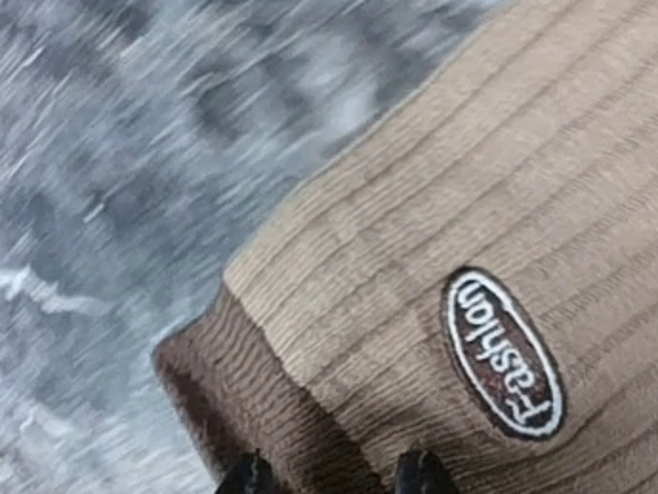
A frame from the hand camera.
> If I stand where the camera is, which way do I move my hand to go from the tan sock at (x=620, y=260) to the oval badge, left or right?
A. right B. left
B. left
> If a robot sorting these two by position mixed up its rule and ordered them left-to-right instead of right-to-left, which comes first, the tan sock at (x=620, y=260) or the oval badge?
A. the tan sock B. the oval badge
B. the oval badge
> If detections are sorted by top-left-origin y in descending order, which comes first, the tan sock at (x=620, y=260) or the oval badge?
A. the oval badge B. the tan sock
A. the oval badge
